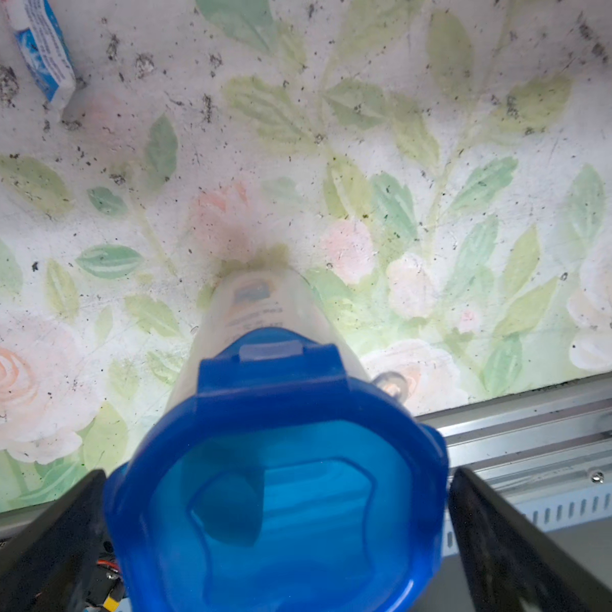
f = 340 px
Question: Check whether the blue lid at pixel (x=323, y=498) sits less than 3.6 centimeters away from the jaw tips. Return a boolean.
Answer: true

